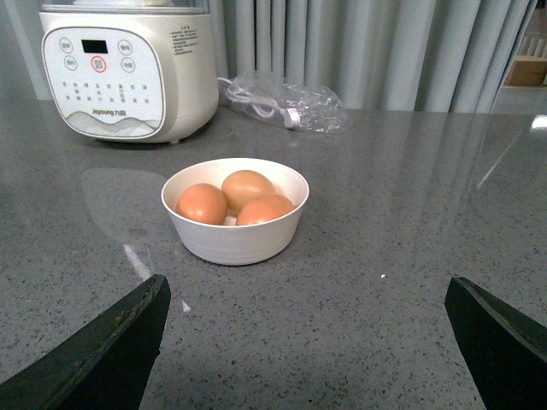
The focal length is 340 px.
[request] Forward distance along the tool axis, fingertips to the top egg at (244, 185)? Report lengths in cm. Roughly is fine. Just the number.
[reply] 19
[request] What direction, left or right, puts the gripper in line with the white bowl at (226, 243)?
[reply] left
[request] Which way should the end effector shift to line up with the top egg at (244, 185), left or right?
[reply] left
[request] What's the camera depth reading for the white bowl at (226, 243)? Report lengths in cm. Roughly is fine. Just the number.
[reply] 24
